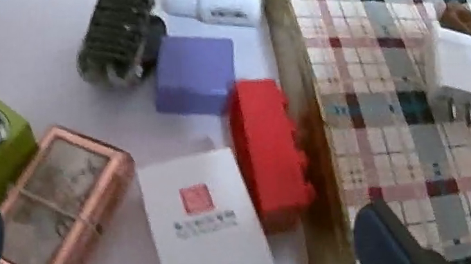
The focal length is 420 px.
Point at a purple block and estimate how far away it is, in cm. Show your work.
Pixel: (193, 73)
Endpoints: (155, 73), (235, 78)
Apparent size = sqrt((235 - 155)^2 + (78 - 73)^2) = 80 px
Real size: about 3.9 cm
Depth = focal length * real size / apparent size = 420 * 3.9 / 80 = 20.5 cm
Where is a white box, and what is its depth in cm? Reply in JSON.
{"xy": [217, 263], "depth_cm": 13.9}
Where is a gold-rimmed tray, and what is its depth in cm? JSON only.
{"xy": [300, 56], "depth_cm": 18.7}
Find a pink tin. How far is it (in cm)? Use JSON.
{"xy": [61, 211], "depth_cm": 15.9}
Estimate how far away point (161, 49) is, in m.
0.217
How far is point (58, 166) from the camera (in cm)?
17.3
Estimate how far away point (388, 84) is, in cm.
23.5
